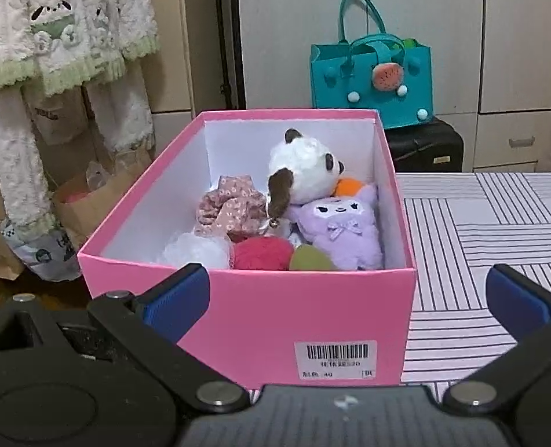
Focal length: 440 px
which one closer to camera, the pink box at (x=247, y=319) or the purple plush at (x=339, y=230)? Answer: The pink box.
Next: depth of the spot at pixel (x=342, y=78) minus depth of the white panda plush at (x=302, y=169). A rough figure will do. Don't use digits. Answer: Five hundred twenty-four millimetres.
Tell me the distance between the red ball at (x=261, y=256) and the striped table at (x=542, y=227). A rough figure will do. Don't use digits. Answer: Three hundred three millimetres.
Give me the range from the camera to the teal bag at (x=372, y=70). A rough figure will do. Don't use digits. Answer: Nine hundred twelve millimetres.
Now find how far the purple plush at (x=339, y=230) is from the spot at pixel (x=347, y=133). A rough figure will do. Don't use digits. Answer: One hundred thirty-one millimetres.
Estimate how far from the lens the pink floral scrunchie at (x=229, y=209) is. A rough figure will do. Don't use digits. Answer: Three hundred ninety millimetres.
What's the camera's distance to the striped table at (x=542, y=227)? A rough figure will do. Don't use digits. Answer: Four hundred six millimetres.
What's the z-distance of the red ball at (x=261, y=256) from the camera? A rough figure will do. Don't use digits. Answer: Three hundred fifty-seven millimetres.
